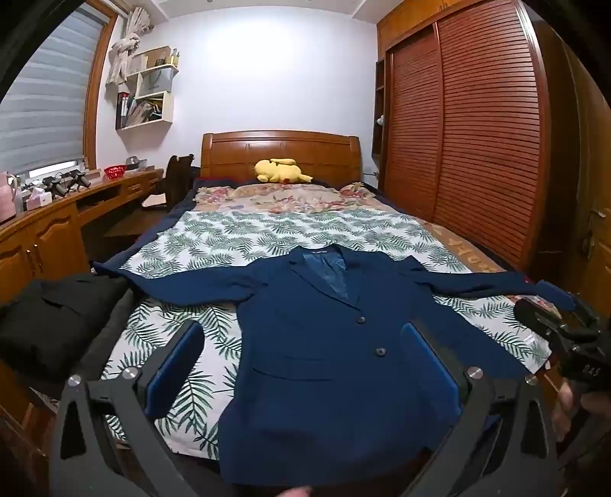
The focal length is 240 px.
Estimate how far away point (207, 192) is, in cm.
158.8
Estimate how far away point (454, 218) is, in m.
1.05
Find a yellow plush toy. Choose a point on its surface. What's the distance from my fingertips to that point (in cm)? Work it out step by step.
Where the fingertips would meet: pixel (303, 315), depth ~ 13.1 cm
Yellow plush toy: pixel (280, 171), depth ~ 179.1 cm
Ahead = object depth - fingertip depth = 179.1 - 13.1 = 166.0 cm
Right of the fingertips ~ -18.2 cm
Down from the fingertips ~ -69.6 cm
Total distance = sqrt(ahead**2 + right**2 + down**2) = sqrt(166.0**2 + (-18.2)**2 + (-69.6)**2) = 180.9 cm
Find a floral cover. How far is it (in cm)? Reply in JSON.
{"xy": [290, 199], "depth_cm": 158.1}
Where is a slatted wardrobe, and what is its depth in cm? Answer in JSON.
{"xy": [477, 133], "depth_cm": 77.8}
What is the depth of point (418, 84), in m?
1.13
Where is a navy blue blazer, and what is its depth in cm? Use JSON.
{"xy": [325, 344], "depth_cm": 39.1}
